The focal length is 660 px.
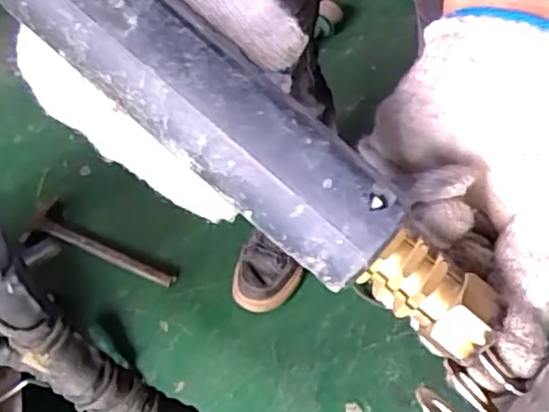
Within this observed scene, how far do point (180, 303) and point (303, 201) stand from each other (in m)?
0.945

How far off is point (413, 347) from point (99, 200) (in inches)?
24.92

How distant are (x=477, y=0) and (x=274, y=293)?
82.8cm

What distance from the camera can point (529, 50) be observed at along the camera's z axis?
0.761ft

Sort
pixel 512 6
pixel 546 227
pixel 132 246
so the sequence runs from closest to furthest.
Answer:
pixel 546 227, pixel 512 6, pixel 132 246

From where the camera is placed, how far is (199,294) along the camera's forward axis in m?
1.110

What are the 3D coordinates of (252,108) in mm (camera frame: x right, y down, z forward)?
(-6, -28, 190)

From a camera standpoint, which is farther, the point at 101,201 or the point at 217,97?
the point at 101,201

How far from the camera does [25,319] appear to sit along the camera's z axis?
0.397m

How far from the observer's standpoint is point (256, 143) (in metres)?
0.190

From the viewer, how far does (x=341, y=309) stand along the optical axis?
104.5 centimetres

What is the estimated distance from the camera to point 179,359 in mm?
1051

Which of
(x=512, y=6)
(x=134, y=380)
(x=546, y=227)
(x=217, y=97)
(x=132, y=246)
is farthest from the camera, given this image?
(x=132, y=246)

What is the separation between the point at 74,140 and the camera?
1.307 metres

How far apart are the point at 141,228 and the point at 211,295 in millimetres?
184

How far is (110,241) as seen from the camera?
3.874 feet

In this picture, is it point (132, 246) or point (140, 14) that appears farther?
point (132, 246)

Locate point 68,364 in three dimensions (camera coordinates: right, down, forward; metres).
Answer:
(-0.133, 0.102, 0.434)

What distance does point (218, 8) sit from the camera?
0.230 meters

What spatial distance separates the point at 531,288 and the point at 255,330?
2.889 ft

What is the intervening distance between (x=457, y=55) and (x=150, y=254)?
3.181 feet

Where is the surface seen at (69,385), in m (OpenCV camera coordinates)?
(-0.137, 0.119, 0.450)
